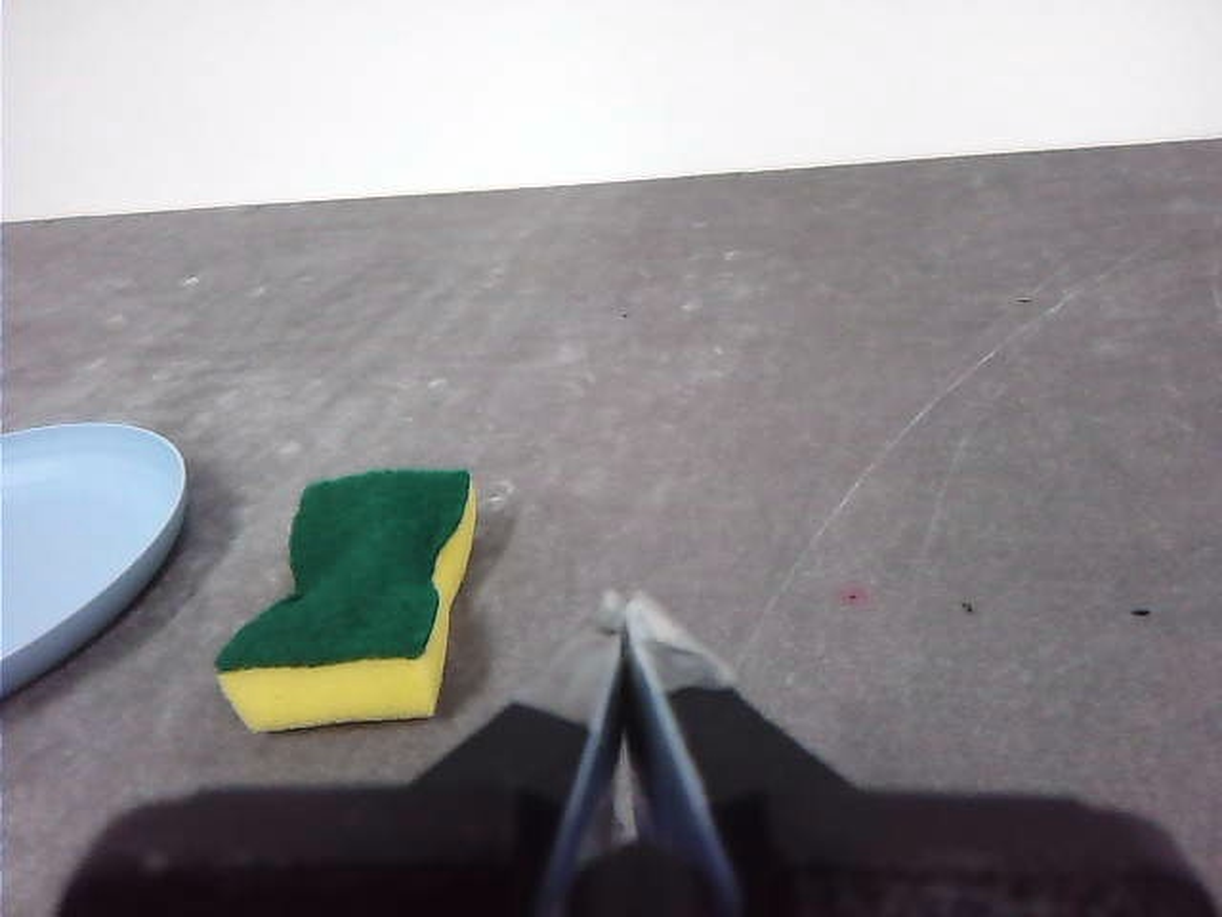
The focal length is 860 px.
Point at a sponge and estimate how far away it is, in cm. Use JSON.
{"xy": [346, 650], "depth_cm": 27.0}
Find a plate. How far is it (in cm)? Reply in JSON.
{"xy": [96, 491], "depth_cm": 41.3}
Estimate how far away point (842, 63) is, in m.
0.699
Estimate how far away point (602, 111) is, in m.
0.755
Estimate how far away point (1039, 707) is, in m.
0.256
